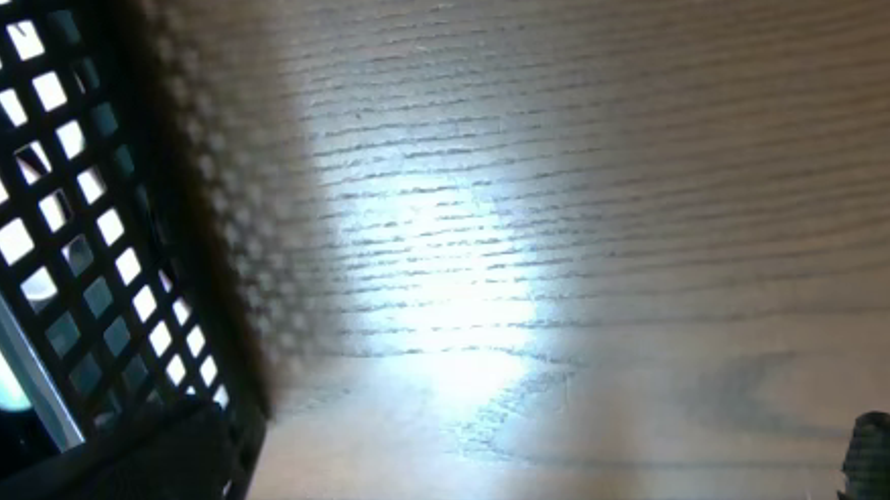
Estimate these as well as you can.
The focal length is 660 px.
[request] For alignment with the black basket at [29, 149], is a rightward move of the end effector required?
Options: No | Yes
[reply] No
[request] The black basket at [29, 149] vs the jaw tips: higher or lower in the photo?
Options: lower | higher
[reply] higher
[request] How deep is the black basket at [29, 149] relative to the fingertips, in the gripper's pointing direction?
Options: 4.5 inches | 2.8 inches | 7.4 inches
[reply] 2.8 inches
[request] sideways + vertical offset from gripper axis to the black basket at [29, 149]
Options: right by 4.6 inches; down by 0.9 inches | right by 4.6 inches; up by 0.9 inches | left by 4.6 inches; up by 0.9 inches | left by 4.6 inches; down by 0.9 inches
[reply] left by 4.6 inches; up by 0.9 inches
